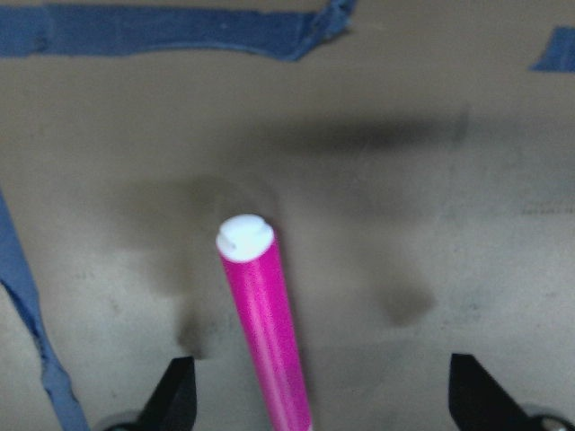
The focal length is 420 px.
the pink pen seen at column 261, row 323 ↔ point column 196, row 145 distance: 54 mm
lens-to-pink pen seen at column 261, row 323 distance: 120 mm
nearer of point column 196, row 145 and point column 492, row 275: Point column 196, row 145
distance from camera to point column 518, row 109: 104 mm
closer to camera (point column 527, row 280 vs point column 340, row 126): Point column 340, row 126
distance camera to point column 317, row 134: 103 mm
